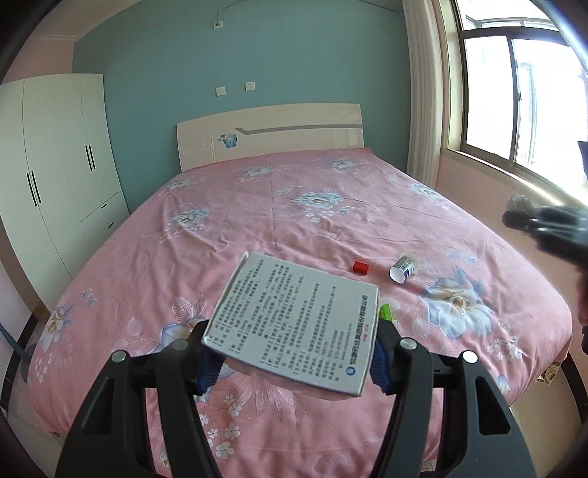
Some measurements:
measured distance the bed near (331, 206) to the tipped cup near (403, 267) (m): 0.501
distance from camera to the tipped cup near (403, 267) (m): 0.505
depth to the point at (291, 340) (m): 0.068
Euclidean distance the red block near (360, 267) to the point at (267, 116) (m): 1.818
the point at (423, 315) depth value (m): 0.423
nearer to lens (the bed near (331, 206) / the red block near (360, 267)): red block
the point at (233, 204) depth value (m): 1.058
